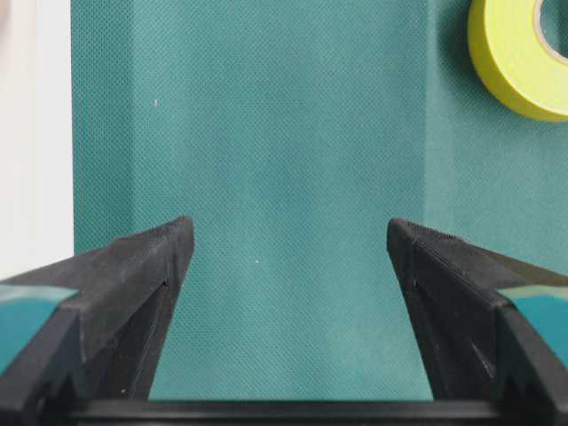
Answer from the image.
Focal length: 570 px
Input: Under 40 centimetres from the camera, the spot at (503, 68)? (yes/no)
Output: Yes.
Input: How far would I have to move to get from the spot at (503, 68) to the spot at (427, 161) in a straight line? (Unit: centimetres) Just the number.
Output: 4.5
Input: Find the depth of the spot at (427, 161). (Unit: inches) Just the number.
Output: 9.1
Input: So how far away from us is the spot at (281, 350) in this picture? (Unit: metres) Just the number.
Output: 0.229
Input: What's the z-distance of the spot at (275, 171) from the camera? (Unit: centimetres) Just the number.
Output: 22.8
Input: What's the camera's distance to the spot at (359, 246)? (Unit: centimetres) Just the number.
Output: 23.0
